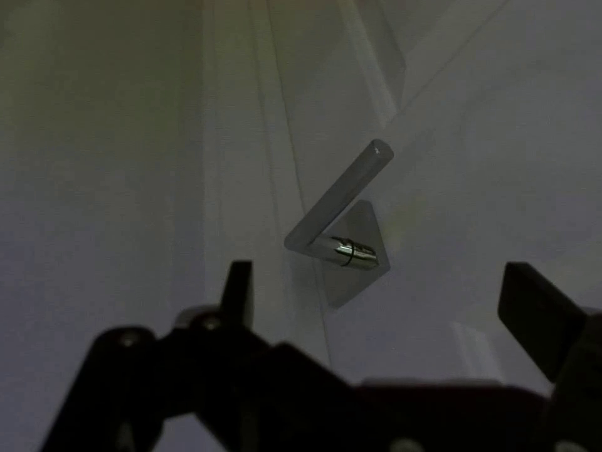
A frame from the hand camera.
What distance separates the spot at pixel (564, 154) from the camera?
A. 46.2 cm B. 77.4 cm C. 27.5 cm
C.
What distance separates the spot at pixel (29, 424) from the camera?
A. 63.4 cm B. 34.8 cm C. 19.1 cm
B.
What distance separates the spot at pixel (199, 185) from the camera?
A. 25.8 cm B. 80.9 cm C. 45.7 cm
C.
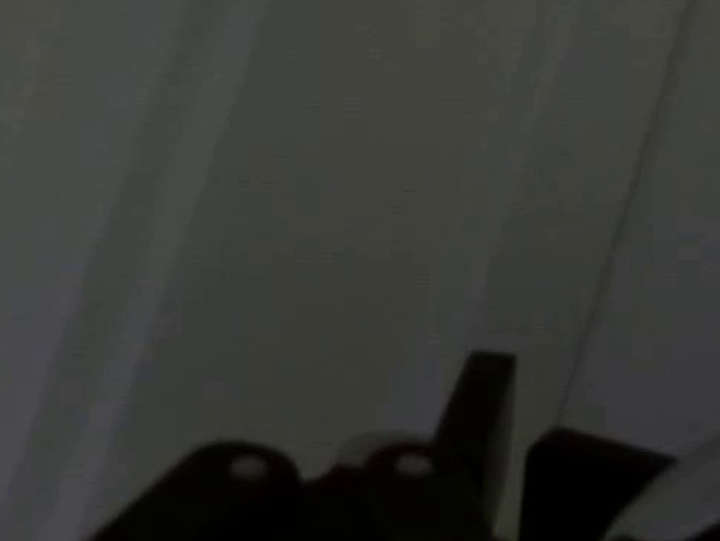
What distance separates the spot at pixel (517, 225) from the camera?
A. 20.4 cm B. 13.8 cm C. 44.5 cm D. 30.2 cm
A.
What distance separates the spot at pixel (253, 237) from the camera?
A. 6.3 cm B. 9.3 cm C. 13.9 cm D. 20.7 cm
D.
What distance separates the spot at pixel (560, 225) from the camera?
A. 20.3 cm B. 12.7 cm
A.
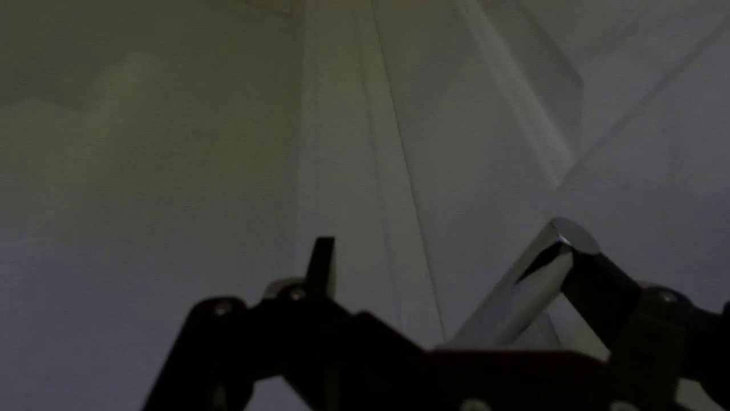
What distance separates the spot at pixel (564, 75) from the camera?
A. 53.3 cm B. 26.3 cm
B.
What distance separates the spot at pixel (329, 88) from the camera?
A. 21.4 cm B. 46.3 cm
B.
What distance separates the spot at pixel (252, 38) from the camera?
A. 41.5 cm B. 69.4 cm C. 24.8 cm D. 116.2 cm
B.
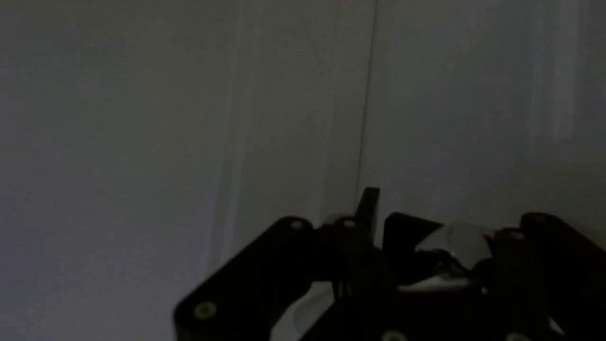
What distance separates the spot at pixel (360, 244) from the camera?
A. 5.4 cm B. 48.2 cm C. 23.2 cm D. 11.2 cm
D.
What distance separates the spot at pixel (454, 258) from the camera?
A. 10.2 cm B. 18.7 cm
A.
What distance separates the spot at pixel (372, 202) from the camera?
A. 14.9 cm B. 24.3 cm
A.
